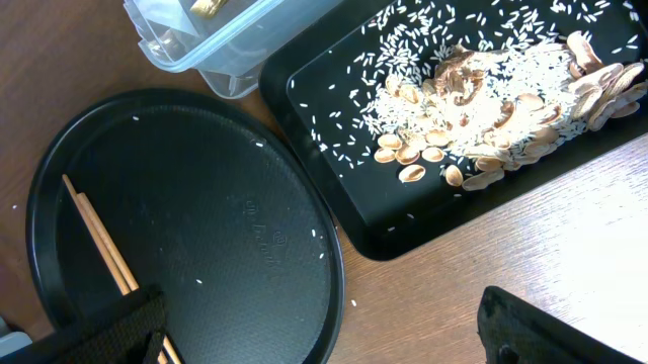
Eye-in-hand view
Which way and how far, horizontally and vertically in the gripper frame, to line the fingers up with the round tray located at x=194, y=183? To line the gripper up with the round tray located at x=194, y=183 in its own frame, it should move 12.9 centimeters left and 6.8 centimeters down.
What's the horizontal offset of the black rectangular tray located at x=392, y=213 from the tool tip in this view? Roughly 6.2 centimeters right for the black rectangular tray located at x=392, y=213.
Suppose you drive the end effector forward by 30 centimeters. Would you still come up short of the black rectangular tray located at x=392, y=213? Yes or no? no
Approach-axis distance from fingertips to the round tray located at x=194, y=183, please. About 22.7 centimeters, forward only.
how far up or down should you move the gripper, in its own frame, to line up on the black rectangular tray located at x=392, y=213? The up/down move of the end effector in its own frame that lines it up with the black rectangular tray located at x=392, y=213 is 7.7 centimeters down.
